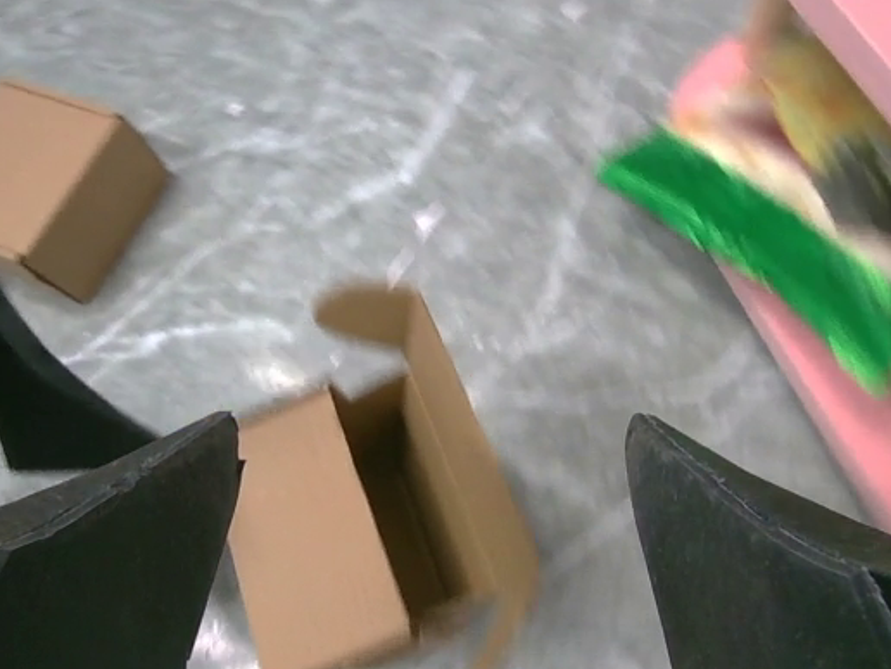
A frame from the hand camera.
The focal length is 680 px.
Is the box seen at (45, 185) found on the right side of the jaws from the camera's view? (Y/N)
N
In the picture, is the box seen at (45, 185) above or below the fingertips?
above
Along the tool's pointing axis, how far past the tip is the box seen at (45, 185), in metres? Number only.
0.249
